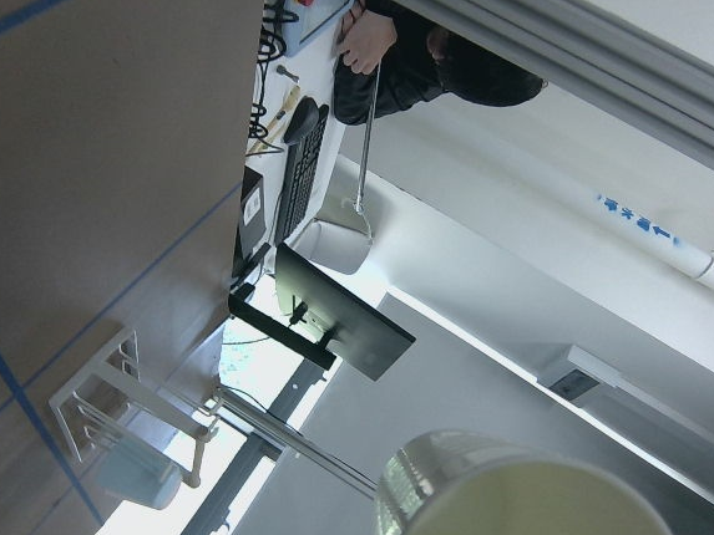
**Question:** In this picture, how far from the camera is pixel (580, 347)? Answer in a sentence.
**Answer:** It's 2.61 metres away.

**Question:** Compute the depth of pixel (689, 255) in camera coordinates. Tell me briefly.
**Answer:** Somewhere near 2.42 metres.

**Question:** which of pixel (16, 396) and pixel (130, 97) does the camera see from farther away
Tell me briefly.
**Answer:** Looks like pixel (16, 396).

**Question:** Could you estimate how far pixel (119, 355) is from the camera? Tell me briefly.
**Answer:** 0.81 metres, roughly.

**Question:** For this image, determine the depth of pixel (439, 152). Answer in a sentence.
**Answer:** The camera is 2.54 metres from pixel (439, 152).

